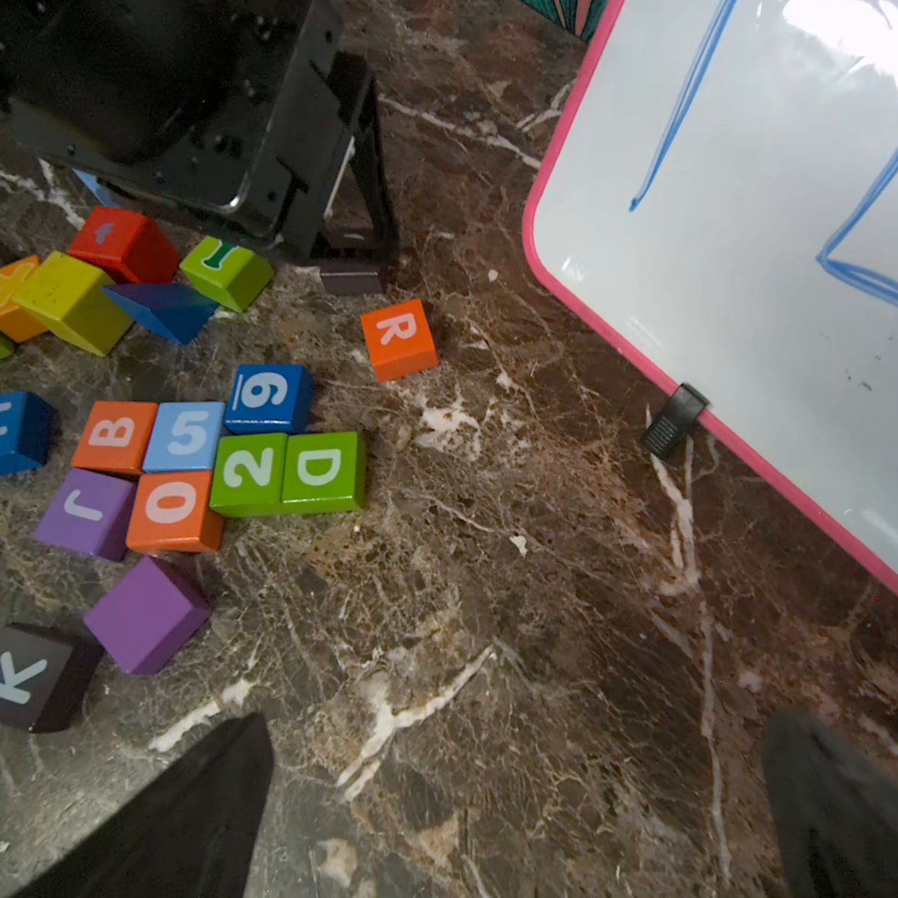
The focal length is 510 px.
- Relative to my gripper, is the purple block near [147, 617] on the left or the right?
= left
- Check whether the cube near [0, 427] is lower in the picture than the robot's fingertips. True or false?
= false
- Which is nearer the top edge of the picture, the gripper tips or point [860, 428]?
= point [860, 428]
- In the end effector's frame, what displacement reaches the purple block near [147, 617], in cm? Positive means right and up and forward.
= [-13.7, -5.0, 8.3]
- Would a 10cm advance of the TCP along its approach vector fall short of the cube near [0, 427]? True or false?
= true
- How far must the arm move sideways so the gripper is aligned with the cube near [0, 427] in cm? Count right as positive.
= -22.4
